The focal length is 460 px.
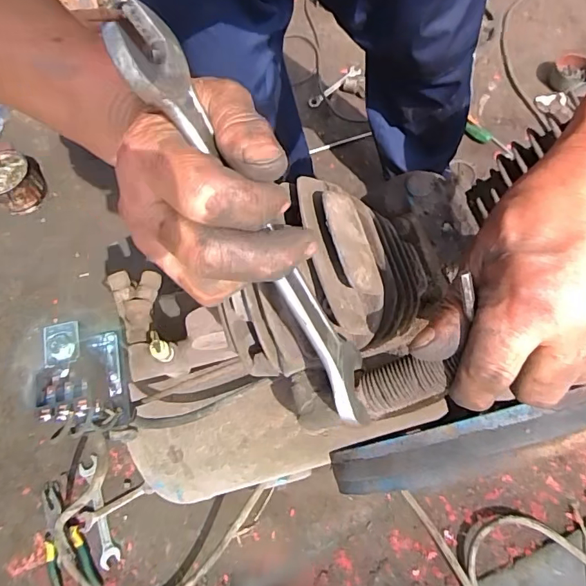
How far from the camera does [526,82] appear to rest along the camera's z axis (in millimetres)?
1253

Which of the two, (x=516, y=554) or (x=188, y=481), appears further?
(x=516, y=554)

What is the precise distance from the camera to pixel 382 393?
9.80 inches

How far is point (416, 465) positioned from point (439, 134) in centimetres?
76.8

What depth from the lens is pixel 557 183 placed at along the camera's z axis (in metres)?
0.21

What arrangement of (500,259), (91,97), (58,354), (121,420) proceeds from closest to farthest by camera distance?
(500,259), (91,97), (58,354), (121,420)

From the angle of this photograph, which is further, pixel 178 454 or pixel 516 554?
pixel 516 554

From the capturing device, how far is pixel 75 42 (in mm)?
238

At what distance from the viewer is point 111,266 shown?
107.8 centimetres

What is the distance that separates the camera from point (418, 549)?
0.90 metres

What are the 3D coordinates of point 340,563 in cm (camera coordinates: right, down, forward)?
(8.8, 49.9, 90.0)

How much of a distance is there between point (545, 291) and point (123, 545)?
971mm

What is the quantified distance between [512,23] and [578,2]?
0.752ft

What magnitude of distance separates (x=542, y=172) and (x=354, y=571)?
88.9 cm

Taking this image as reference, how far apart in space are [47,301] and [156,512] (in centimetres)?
51.8

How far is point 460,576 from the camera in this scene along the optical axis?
86.8 cm

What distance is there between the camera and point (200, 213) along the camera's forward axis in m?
0.17

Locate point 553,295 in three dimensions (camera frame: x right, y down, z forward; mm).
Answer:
(105, 1, 189)

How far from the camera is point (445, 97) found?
755 mm

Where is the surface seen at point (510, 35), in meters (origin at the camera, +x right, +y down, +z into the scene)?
(0.629, -0.744, 1.285)

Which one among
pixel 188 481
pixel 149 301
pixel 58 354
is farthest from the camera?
pixel 188 481

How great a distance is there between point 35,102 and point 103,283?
0.87 metres

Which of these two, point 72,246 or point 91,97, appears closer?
point 91,97
